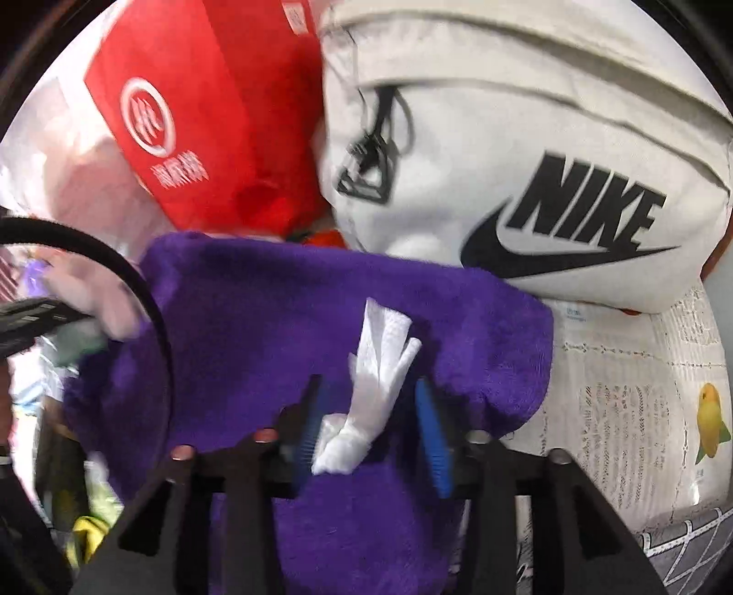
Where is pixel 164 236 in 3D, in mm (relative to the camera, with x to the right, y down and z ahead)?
(-224, -81, 236)

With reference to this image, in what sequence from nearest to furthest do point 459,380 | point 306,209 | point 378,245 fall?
point 459,380 < point 378,245 < point 306,209

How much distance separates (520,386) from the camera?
104 mm

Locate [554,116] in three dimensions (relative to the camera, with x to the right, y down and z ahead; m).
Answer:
(0.081, -0.086, 0.083)

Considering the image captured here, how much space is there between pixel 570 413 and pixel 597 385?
28 millimetres

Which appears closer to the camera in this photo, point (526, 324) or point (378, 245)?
point (526, 324)

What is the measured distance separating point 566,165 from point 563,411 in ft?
0.419

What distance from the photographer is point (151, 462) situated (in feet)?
0.447

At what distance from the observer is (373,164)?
13.3cm

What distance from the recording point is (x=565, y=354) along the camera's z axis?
0.141 metres

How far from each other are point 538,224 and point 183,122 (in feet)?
0.795

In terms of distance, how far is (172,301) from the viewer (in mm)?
219

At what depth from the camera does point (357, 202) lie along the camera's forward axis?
14.9 centimetres

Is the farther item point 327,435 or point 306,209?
point 306,209

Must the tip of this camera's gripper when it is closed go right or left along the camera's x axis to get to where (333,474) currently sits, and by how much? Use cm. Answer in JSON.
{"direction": "left", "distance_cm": 2.1}

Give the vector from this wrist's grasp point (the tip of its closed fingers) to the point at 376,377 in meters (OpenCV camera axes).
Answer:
(0.001, -0.005, 0.003)

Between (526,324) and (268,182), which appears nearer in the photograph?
(526,324)

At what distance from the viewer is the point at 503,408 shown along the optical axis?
0.337 feet

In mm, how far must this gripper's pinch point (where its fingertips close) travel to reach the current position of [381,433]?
23

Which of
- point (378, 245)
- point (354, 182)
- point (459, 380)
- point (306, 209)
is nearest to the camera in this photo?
point (459, 380)

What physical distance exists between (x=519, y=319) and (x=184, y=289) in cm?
26.6

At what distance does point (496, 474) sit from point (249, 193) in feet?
0.747

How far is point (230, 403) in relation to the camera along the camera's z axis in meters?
0.157

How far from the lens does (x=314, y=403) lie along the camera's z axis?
95mm

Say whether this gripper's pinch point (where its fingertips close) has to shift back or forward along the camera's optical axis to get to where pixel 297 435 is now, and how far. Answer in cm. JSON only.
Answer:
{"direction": "back", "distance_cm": 5.1}

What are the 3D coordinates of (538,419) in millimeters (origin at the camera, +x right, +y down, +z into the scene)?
(90, 59, 126)

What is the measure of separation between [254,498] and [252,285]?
0.174 meters
